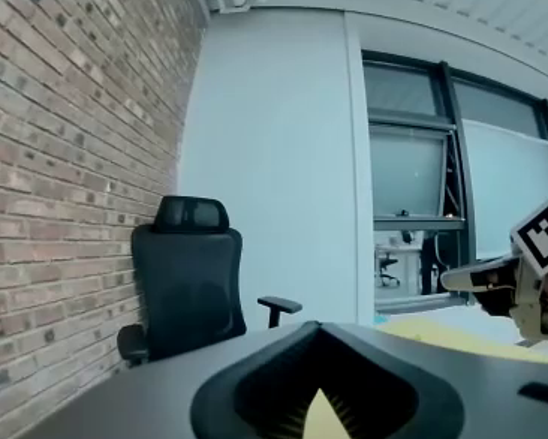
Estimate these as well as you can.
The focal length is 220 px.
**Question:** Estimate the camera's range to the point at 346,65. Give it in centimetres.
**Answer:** Looks like 131cm.

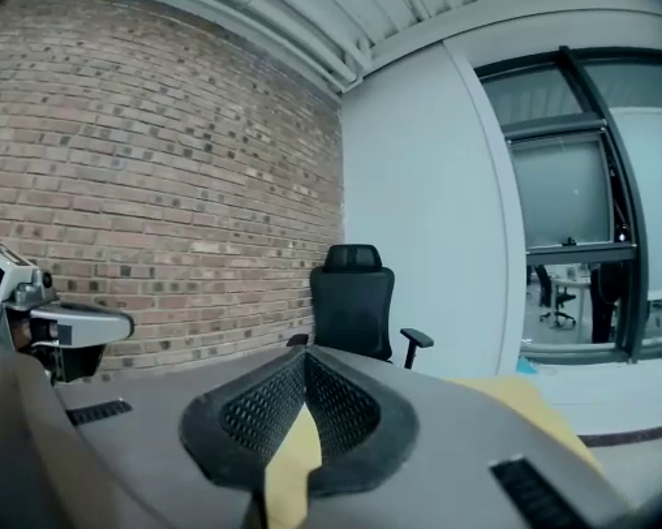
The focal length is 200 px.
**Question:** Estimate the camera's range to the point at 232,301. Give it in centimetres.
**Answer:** Looks like 84cm.

